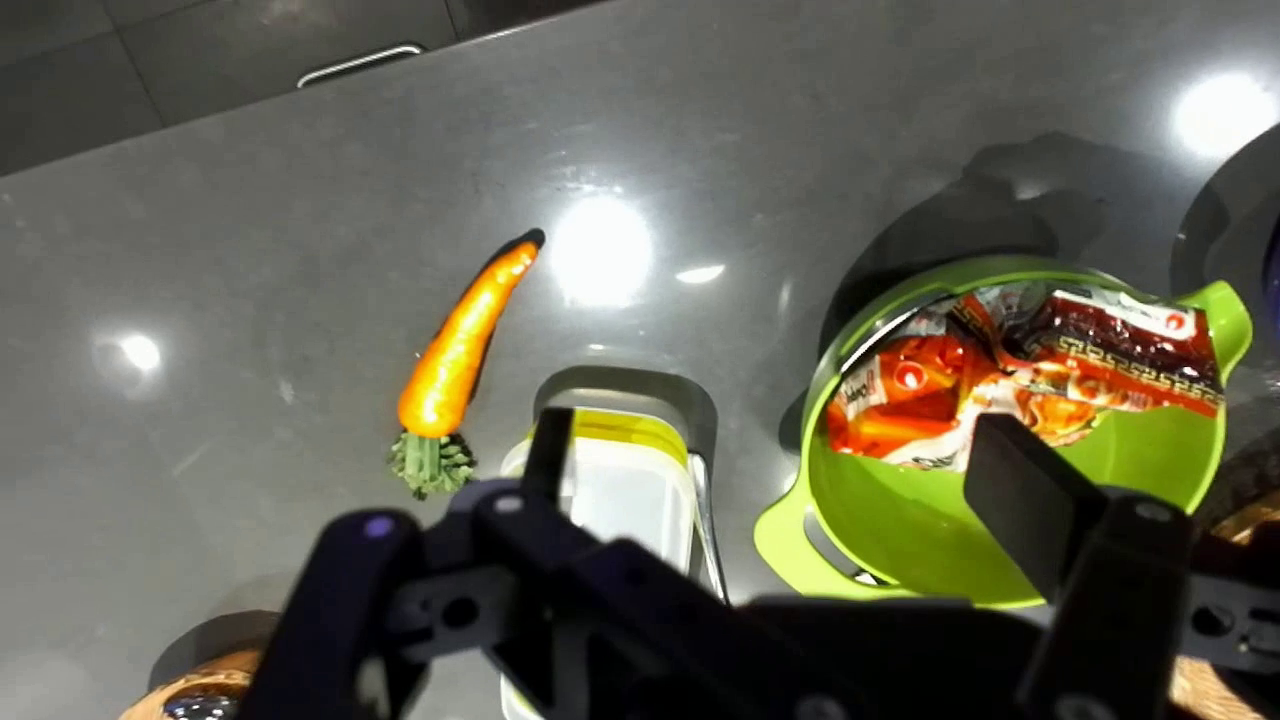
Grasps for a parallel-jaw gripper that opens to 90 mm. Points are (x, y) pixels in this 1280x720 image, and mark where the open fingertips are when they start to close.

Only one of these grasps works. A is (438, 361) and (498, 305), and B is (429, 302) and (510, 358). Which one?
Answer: B

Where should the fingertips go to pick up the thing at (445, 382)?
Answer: [[431, 309], [508, 347]]

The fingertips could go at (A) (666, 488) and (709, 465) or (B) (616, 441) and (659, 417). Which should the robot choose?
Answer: A

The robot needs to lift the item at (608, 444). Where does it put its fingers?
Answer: [[585, 421], [710, 497]]

